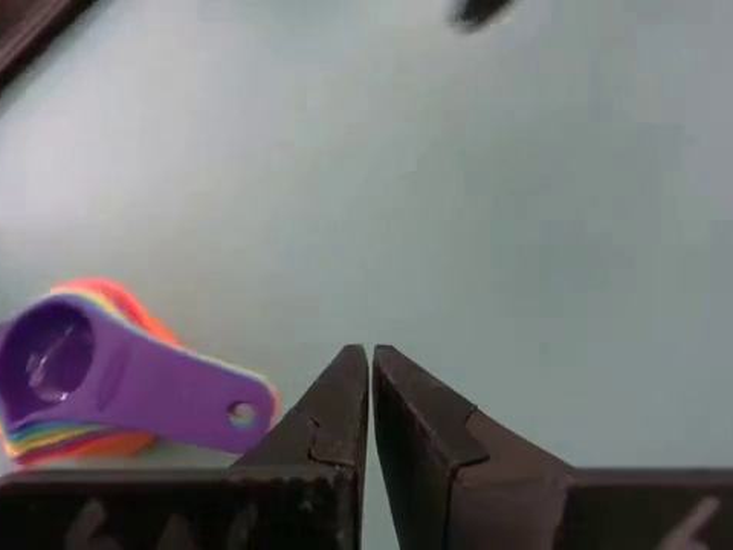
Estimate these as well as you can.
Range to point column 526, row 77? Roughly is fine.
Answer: 32 cm.
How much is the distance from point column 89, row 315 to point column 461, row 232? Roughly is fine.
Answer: 19 cm.
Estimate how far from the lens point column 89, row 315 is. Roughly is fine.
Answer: 21 cm.
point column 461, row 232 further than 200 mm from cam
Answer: Yes.
